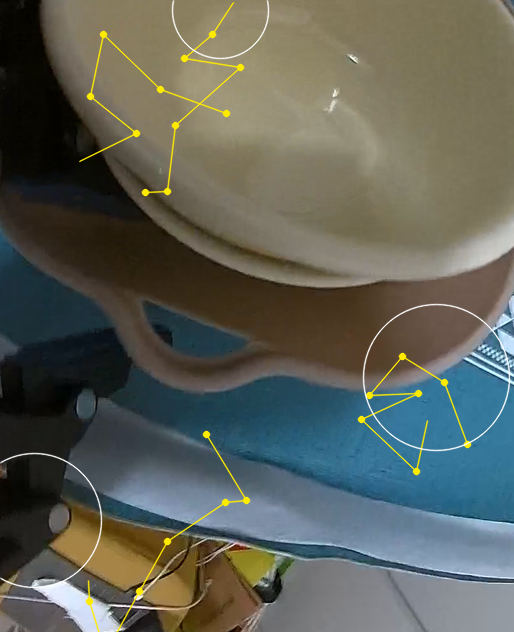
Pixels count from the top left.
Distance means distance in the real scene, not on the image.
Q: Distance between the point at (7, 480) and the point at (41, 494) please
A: The distance is about 0.009 meters.
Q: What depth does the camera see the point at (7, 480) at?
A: Depth: 0.070 meters.
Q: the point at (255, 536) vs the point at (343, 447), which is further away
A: Looks like the point at (343, 447).
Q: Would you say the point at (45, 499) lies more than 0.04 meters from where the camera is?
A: Yes
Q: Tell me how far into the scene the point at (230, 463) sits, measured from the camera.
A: Roughly 0.150 meters.
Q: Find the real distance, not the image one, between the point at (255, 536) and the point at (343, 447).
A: approx 0.065 meters
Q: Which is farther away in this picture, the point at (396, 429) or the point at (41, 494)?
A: The point at (396, 429), I'd say.
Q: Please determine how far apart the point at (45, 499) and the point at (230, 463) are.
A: Somewhere around 0.088 meters.
